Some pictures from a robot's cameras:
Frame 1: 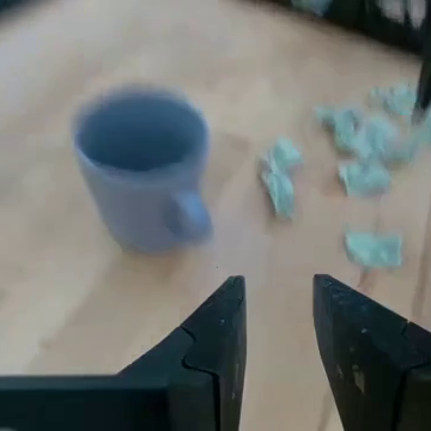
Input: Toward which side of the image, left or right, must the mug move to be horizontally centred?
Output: right
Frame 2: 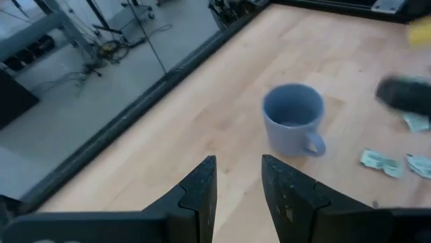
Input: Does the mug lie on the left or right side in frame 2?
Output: right
